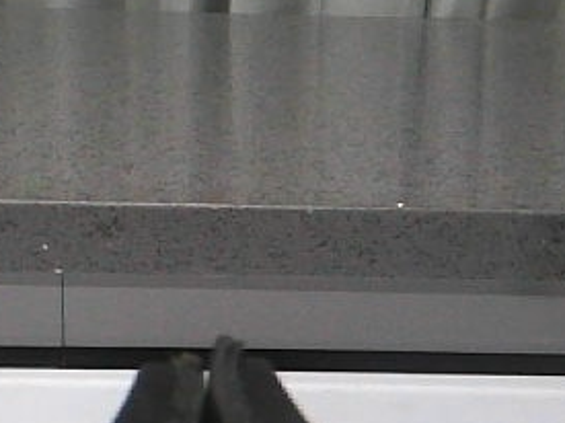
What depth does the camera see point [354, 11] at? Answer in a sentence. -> Point [354, 11] sits about 1.121 m away.
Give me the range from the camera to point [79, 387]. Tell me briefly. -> Maybe 0.525 m.
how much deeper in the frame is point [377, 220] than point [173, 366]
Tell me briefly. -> 0.403 m behind.
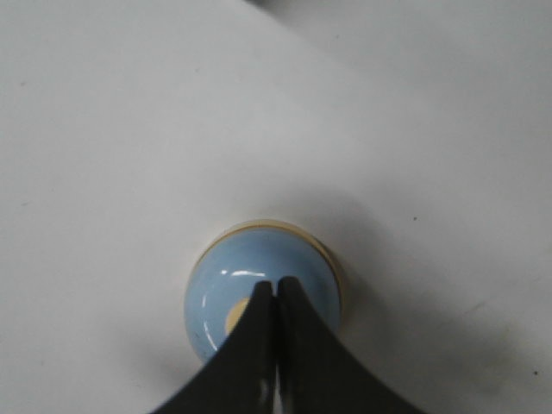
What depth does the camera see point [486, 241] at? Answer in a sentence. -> Point [486, 241] sits about 0.181 m away.
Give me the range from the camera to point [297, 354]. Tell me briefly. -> Maybe 0.078 m.
